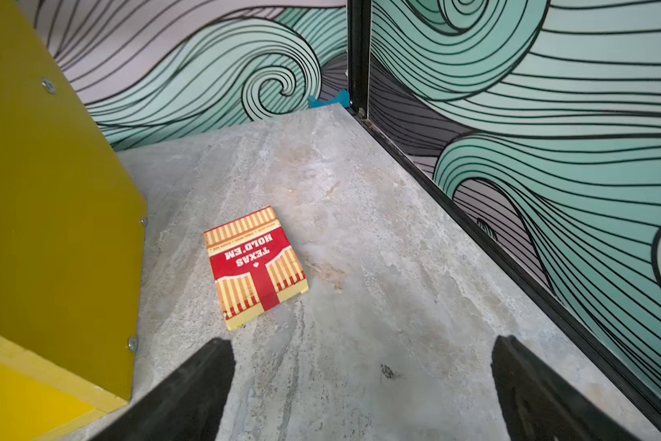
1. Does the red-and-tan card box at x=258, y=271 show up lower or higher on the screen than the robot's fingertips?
higher
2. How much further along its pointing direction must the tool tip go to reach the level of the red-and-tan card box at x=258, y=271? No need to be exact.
0.11 m
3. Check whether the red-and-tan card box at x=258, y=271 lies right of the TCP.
no
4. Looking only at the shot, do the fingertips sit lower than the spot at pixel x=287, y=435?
no
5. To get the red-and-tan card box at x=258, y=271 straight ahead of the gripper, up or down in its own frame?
down
